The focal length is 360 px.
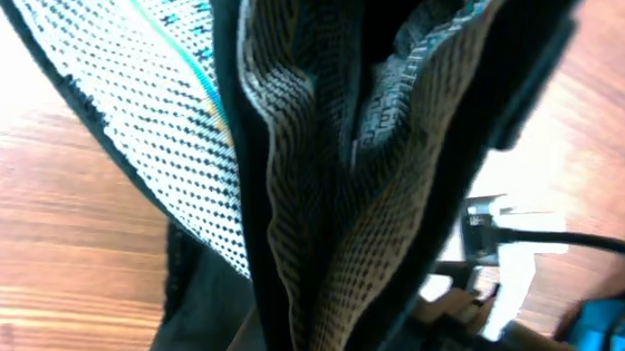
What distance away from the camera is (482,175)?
0.336 meters

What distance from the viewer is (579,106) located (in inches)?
13.83

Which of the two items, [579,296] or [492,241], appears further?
[579,296]

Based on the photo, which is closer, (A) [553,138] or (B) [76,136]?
(B) [76,136]

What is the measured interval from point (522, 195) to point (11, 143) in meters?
0.415

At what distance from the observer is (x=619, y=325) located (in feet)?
1.470

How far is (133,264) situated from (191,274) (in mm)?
41

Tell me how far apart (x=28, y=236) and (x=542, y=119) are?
1.375ft

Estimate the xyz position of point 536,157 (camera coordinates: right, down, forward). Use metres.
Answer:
(0.215, -0.017, 0.353)

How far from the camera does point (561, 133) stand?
35.4cm

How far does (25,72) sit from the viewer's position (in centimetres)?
19.2

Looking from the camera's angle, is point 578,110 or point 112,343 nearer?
point 112,343

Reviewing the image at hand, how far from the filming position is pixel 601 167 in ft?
1.282

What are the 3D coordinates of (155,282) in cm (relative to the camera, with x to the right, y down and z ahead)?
(-11.3, 7.7, 25.7)

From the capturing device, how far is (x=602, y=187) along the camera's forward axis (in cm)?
40.2

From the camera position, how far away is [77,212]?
224 millimetres

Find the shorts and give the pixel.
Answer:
(323, 189)

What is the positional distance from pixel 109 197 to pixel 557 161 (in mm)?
399
